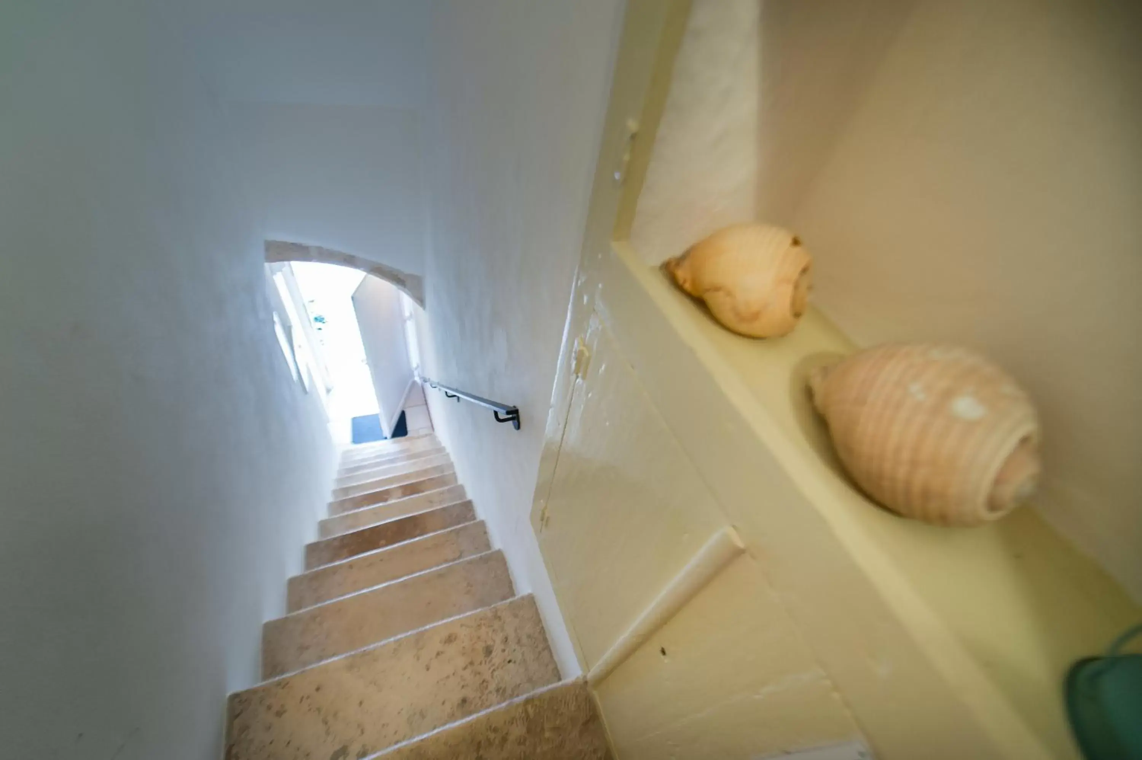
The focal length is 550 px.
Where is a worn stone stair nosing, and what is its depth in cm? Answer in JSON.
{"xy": [385, 641], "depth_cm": 152.1}
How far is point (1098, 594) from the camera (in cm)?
62.2
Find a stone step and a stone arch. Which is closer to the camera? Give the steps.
Stone step: at (383, 613), depth ≈ 175.4 cm
Stone arch: at (346, 261), depth ≈ 272.8 cm
Compare the depths: 175.4 < 272.8
Closer to the camera: stone step
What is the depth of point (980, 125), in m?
0.652
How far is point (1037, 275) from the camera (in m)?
0.640
